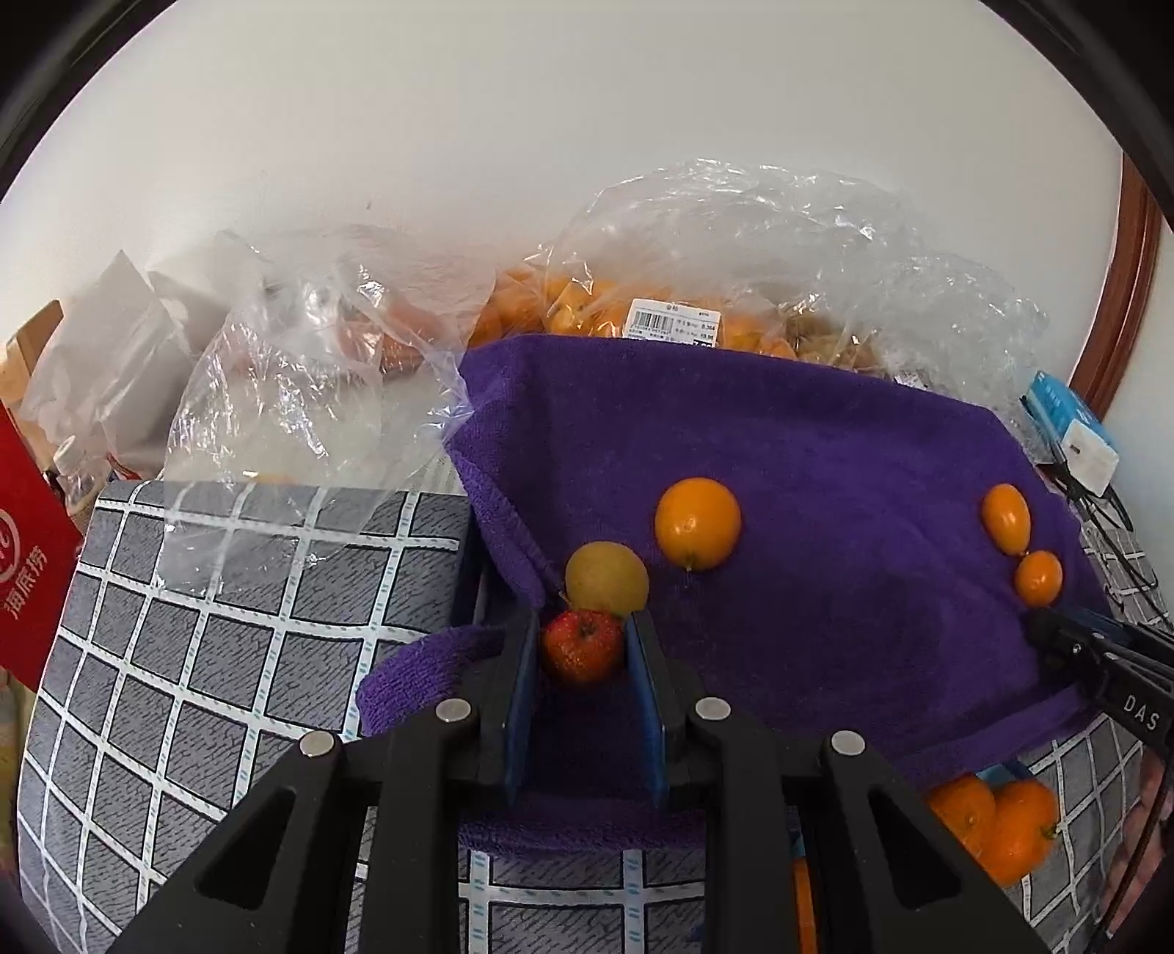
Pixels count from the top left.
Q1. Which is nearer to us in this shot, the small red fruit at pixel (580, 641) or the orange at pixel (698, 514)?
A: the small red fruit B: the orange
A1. A: the small red fruit

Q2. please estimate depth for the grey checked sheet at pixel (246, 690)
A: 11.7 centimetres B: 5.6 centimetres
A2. A: 11.7 centimetres

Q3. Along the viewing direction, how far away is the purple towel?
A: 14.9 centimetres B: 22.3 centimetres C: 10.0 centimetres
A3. A: 14.9 centimetres

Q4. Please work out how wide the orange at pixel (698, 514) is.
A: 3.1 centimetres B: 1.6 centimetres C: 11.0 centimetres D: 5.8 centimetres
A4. A: 3.1 centimetres

